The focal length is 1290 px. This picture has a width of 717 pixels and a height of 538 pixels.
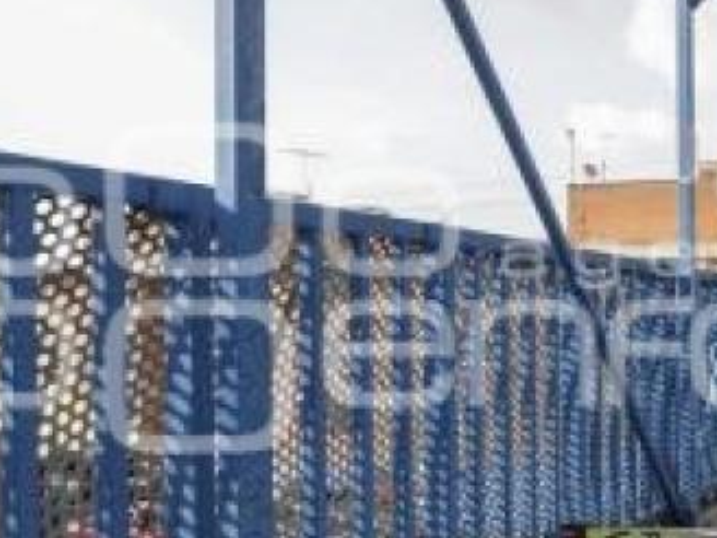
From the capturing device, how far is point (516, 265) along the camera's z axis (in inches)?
162

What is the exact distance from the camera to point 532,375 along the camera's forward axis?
4278 millimetres

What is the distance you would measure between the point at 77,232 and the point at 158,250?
0.24 m

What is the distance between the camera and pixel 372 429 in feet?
10.9

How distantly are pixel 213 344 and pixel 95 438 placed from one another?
347 millimetres

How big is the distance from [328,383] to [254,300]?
53cm

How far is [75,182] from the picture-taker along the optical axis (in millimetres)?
2325

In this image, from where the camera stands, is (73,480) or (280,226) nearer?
(73,480)

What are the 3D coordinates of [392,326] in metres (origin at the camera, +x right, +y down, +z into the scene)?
(0.09, 0.15, 3.41)

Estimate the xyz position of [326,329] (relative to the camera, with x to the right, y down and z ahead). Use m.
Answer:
(-0.07, 0.15, 3.15)

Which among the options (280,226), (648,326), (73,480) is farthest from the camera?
(648,326)

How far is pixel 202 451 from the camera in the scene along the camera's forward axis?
8.67 ft

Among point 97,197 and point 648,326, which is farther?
point 648,326

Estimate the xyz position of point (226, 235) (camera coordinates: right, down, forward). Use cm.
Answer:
(-26, -7, 266)

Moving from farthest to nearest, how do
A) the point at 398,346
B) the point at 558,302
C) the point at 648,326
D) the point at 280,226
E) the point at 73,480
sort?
1. the point at 648,326
2. the point at 558,302
3. the point at 398,346
4. the point at 280,226
5. the point at 73,480

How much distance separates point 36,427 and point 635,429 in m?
3.20

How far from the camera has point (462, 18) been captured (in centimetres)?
335

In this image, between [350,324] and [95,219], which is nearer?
[95,219]

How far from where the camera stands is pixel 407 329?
3468 mm

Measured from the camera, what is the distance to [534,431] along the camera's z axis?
4282 millimetres

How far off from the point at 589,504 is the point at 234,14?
2794 millimetres

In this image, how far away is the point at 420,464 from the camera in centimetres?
359

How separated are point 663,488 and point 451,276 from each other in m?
2.14
